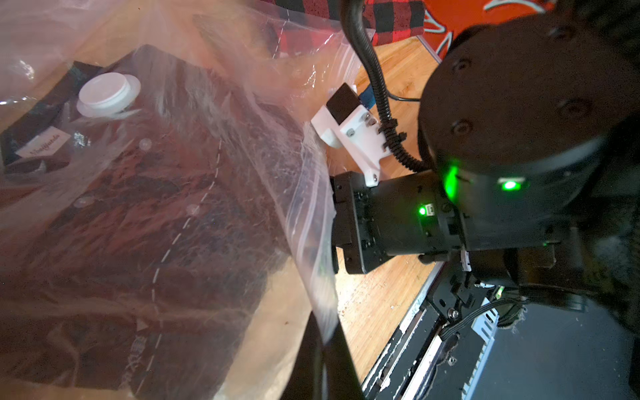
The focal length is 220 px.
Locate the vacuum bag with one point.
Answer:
(277, 103)

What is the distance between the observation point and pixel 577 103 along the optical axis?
69 millimetres

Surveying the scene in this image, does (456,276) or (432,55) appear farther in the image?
(432,55)

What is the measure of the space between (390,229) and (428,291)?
208 mm

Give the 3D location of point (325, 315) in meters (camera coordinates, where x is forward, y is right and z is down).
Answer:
(0.084, 0.001, 0.042)

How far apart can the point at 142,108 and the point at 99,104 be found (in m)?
0.031

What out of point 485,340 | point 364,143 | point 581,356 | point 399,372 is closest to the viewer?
point 364,143

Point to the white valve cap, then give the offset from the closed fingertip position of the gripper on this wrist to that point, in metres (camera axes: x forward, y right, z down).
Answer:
(105, 90), offset (0.116, -0.205, -0.142)

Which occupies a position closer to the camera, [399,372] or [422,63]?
[399,372]

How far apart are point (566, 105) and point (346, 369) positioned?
0.332 ft

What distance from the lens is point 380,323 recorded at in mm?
271

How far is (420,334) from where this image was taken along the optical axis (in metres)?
0.284

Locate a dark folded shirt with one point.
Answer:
[166, 214]

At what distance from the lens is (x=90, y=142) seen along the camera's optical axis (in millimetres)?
204

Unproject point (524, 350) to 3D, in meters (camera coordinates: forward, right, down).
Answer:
(0.328, 0.296, 0.214)

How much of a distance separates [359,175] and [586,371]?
20.59 inches

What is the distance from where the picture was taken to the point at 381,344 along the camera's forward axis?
265 mm

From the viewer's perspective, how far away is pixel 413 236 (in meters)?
0.143

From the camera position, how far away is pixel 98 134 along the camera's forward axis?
0.207 metres

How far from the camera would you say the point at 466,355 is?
11.66 inches
